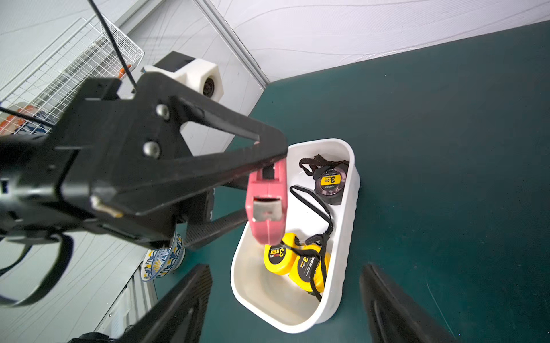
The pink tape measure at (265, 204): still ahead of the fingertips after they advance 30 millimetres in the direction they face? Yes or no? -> No.
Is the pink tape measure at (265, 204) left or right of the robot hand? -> left
